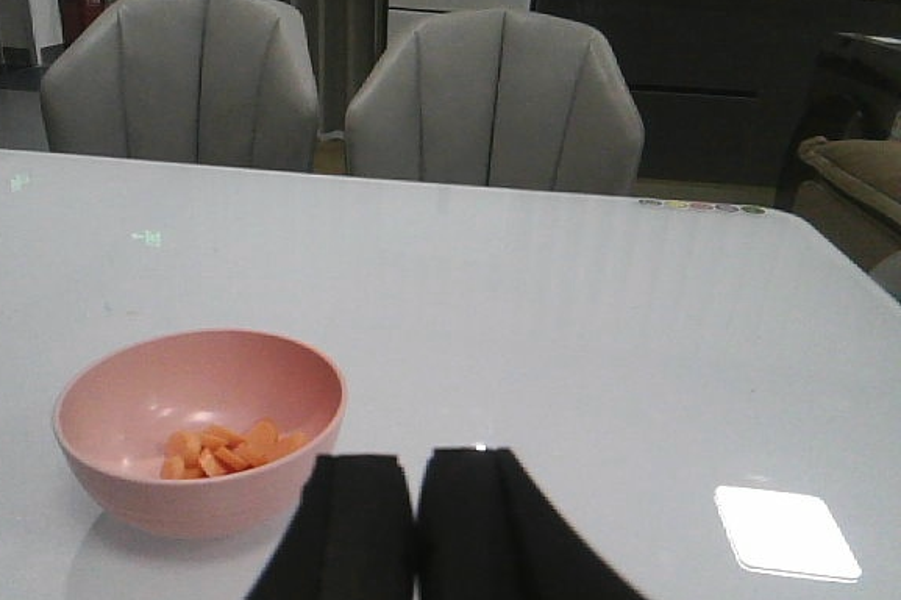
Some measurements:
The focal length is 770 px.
the bowl at (163, 386) measured width	12.2 centimetres
the bowl at (163, 386) depth (from camera)	41.4 centimetres
